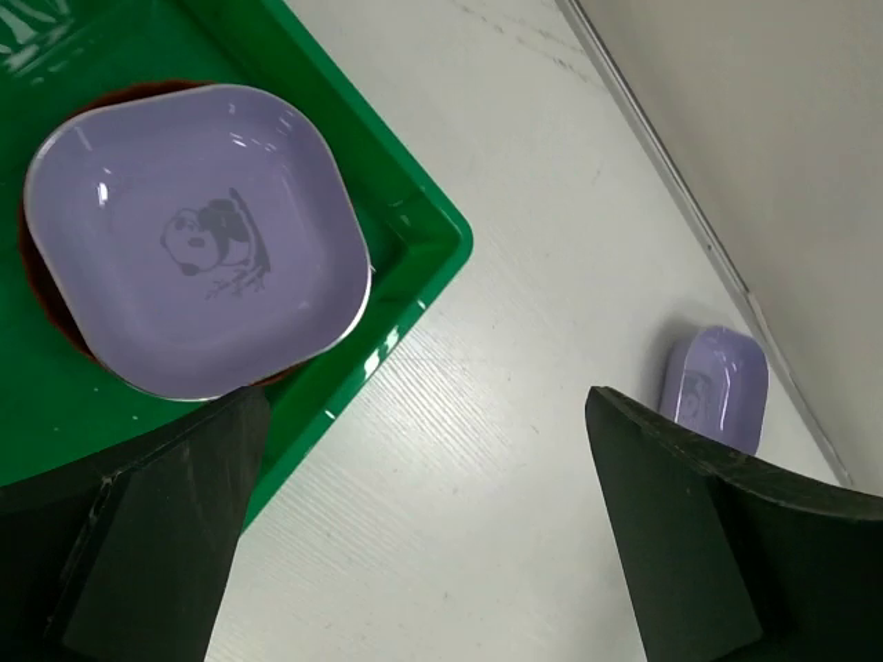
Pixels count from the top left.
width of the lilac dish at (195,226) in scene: 14.2 centimetres
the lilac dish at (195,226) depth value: 28.6 centimetres
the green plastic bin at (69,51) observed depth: 28.2 centimetres
